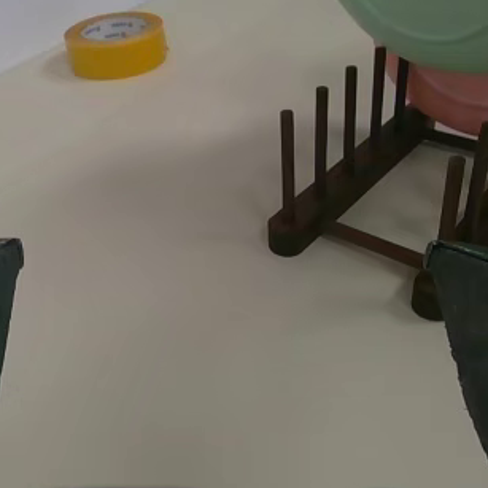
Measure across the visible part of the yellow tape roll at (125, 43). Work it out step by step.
Real size: about 10.1 cm
Edge pixels: (68, 55), (165, 36)
Size in pixels = sqrt((165 - 68)^2 + (55 - 36)^2) = 99 px
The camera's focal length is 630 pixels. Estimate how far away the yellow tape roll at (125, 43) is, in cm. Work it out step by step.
Depth = focal length * real size / size in pixels = 630 * 10.1 / 99 = 64.3 cm
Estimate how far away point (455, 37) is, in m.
0.32
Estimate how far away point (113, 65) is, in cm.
63.0
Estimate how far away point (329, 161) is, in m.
0.46
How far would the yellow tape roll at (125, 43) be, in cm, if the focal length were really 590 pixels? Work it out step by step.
Depth = focal length * real size / size in pixels = 590 * 10.1 / 99 = 60.2 cm
